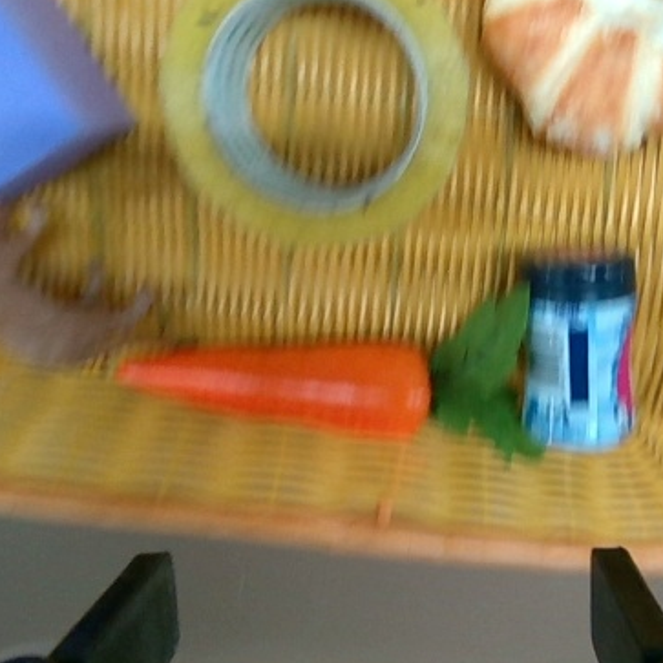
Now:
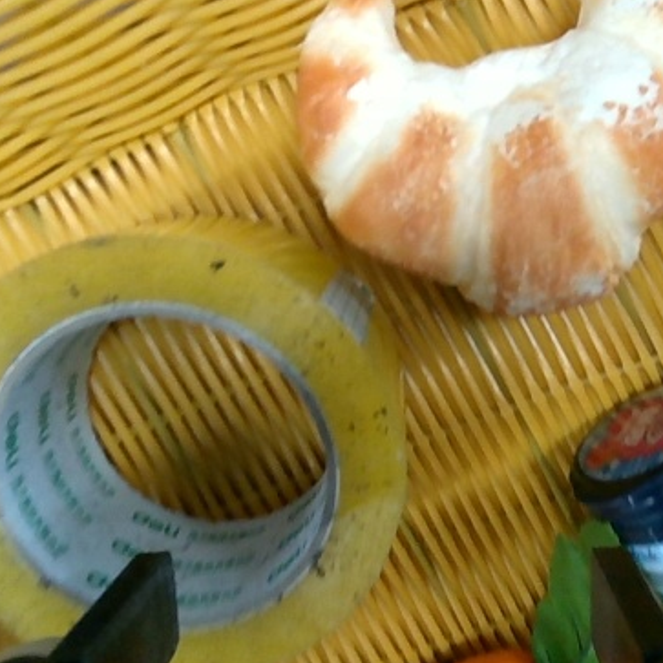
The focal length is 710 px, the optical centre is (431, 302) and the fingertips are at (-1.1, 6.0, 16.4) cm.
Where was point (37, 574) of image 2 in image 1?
[205, 118]
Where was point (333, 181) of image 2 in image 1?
out of view
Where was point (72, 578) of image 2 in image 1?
[218, 134]
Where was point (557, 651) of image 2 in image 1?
[447, 359]
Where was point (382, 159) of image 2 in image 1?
[539, 0]
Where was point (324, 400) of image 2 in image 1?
[429, 110]
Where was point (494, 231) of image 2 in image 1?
[573, 74]
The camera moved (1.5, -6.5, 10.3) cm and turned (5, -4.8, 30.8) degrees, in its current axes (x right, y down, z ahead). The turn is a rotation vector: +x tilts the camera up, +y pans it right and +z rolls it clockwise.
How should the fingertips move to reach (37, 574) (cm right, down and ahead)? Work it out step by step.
In image 1: (205, 118)
Lens distortion: small
Corrected for the turn = (205, 118) rotated by (-5, 4.8, -30.8) degrees = (225, 304)
Parallax in y = 304 - 574 = -270 px
Pixels from centre = 304 - 302 = 2 px
Depth = (focal length · move down - pixels from centre · move ahead) / parallax = (710 · (-6.5) - 2 · 10.3) / (-270) = (-4615 - 20.6) / (-270) = -4635.6 / (-270) = 17.2 cm
Right of the camera ≈ -9.7 cm
Down from the camera ≈ 6.7 cm
From the fingertips = (right, down, depth) - fingertips = (-9.7, 6.7, 17.2) - (-1.1, 6.0, 16.4) = (-8.6, 0.7, 0.8) cm
Would closing now pinch that exact spot? no
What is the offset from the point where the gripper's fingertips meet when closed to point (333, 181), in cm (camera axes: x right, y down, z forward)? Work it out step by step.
In image 1: out of view, so can't triangulate
Depth ≈ 16.4 cm
Right of the camera = (x - centre x) · depth / focal length = (333 - 431) · 16.4 / 710 = -2.3 cm
Down from the camera = (y - centre y) · depth / focal length = (181 - 302) · 16.4 / 710 = -2.8 cm
From the fingertips = (right, down, depth) - fingertips = (-2.3, -2.8, 16.4) - (-1.1, 6.0, 16.4) = (-1.2, -8.8, 0.0) cm
Would closing now pinch that exact spot? no
